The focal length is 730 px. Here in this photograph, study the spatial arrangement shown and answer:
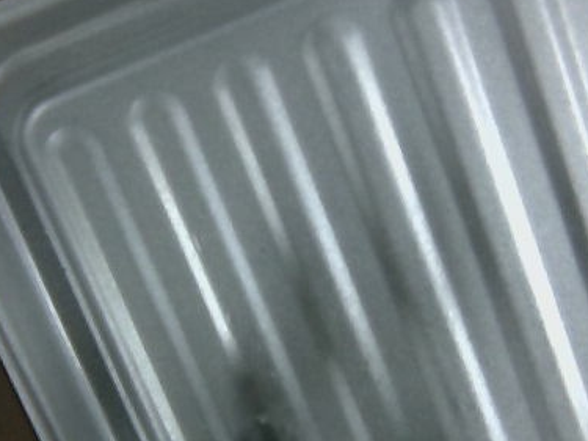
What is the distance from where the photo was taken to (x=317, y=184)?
0.526 ft

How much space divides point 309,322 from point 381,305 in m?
0.017

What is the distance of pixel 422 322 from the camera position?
6.46 inches

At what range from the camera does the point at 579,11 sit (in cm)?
15.2

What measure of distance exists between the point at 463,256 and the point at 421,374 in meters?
0.029

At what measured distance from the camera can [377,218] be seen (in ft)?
0.528

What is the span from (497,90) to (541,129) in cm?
1.3

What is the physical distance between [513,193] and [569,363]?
0.041 m

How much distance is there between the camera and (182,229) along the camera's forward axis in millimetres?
163

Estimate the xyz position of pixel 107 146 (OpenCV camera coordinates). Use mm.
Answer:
(-41, -16, 161)

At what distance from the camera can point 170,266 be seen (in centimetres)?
16.5

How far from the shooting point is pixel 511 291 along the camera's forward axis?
162mm

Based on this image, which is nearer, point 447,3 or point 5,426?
point 447,3

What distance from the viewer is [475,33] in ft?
0.505

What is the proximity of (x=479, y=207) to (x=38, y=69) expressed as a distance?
0.100 meters

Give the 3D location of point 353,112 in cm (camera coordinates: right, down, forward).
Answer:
(1.3, -2.3, 15.8)

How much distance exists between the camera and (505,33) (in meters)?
0.154

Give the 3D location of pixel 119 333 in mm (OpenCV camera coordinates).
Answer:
(-40, 26, 168)

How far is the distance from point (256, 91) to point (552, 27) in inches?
2.48
